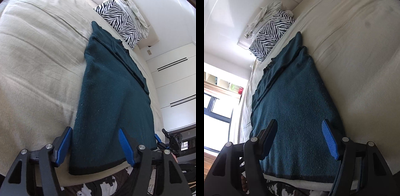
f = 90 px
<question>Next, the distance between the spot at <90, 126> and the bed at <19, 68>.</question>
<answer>About 0.123 meters</answer>
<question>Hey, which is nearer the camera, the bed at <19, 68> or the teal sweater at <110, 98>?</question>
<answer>The bed</answer>
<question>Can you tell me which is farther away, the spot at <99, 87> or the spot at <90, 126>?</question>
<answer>The spot at <99, 87></answer>
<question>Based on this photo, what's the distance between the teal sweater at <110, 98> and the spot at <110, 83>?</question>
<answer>About 0.041 meters</answer>
